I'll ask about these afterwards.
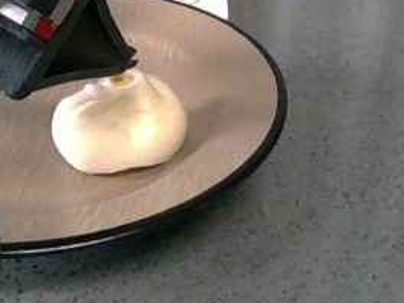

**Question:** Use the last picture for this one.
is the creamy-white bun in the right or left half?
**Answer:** left

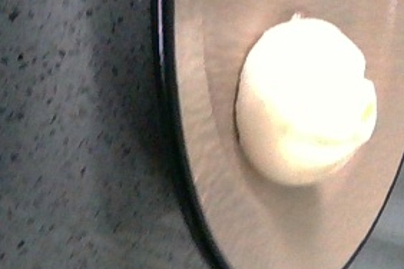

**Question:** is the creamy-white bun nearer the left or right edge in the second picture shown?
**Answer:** right

